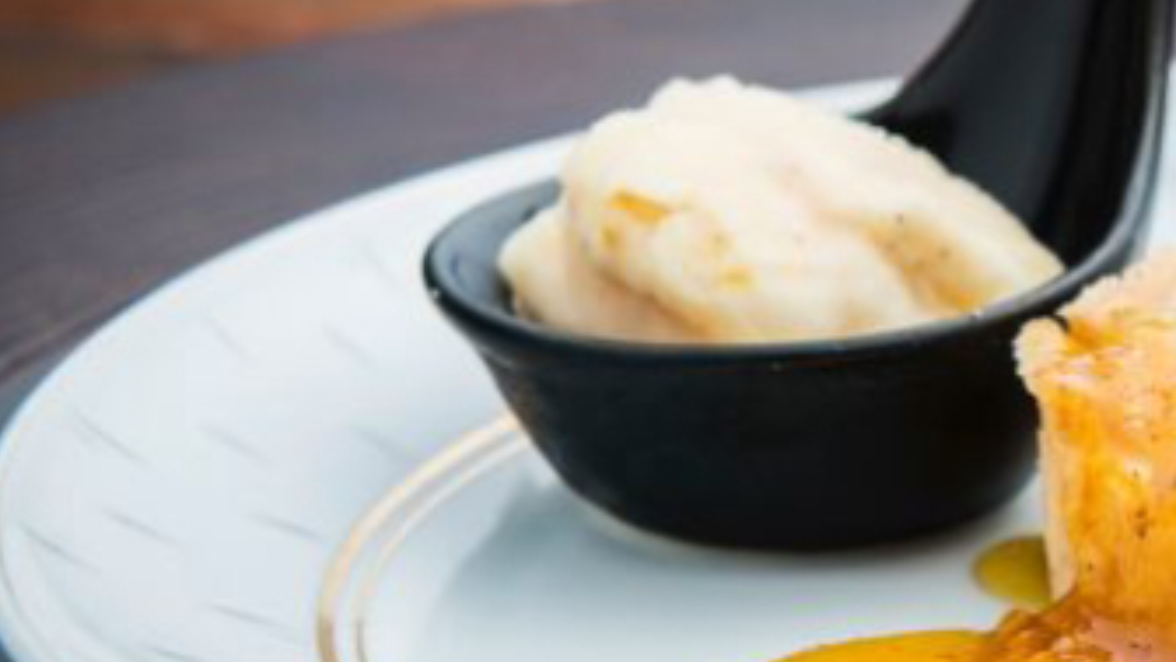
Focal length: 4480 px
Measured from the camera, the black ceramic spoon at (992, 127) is 50 centimetres away.
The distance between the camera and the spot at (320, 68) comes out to 58 centimetres.
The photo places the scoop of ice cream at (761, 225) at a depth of 45 centimetres.
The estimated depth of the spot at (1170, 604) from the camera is 42 centimetres.
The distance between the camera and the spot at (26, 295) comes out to 51 centimetres.
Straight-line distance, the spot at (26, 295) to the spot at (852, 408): 11 centimetres.
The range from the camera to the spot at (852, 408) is 45 centimetres.
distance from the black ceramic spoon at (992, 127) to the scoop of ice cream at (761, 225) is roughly 6 centimetres
